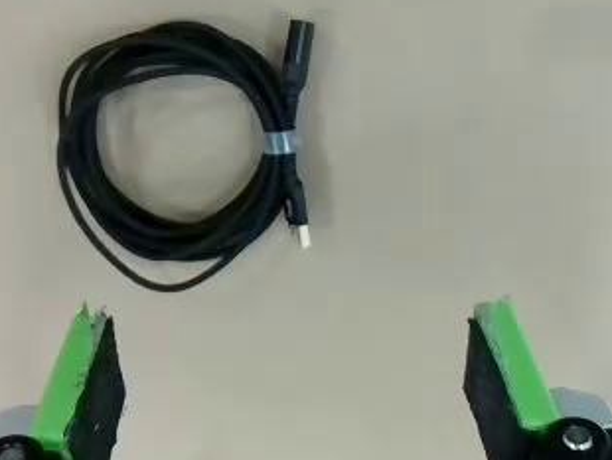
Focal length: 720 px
I'd like the distance from the camera to the surface at (607, 168). Answer: Looks like 37.1 cm.
What's the depth of the surface at (577, 133) in this frame? Answer: Roughly 36.5 cm from the viewpoint.
Could you estimate how far the surface at (393, 445) is from the camera? Answer: Estimated at 41.4 cm.
depth from camera for the surface at (54, 281) Answer: Roughly 37.9 cm from the viewpoint.
How much distance separates the camera from the surface at (541, 350)? Answer: I'd estimate 40.0 cm.
What distance is the surface at (153, 391) from the camera at? Answer: About 40.0 cm from the camera.
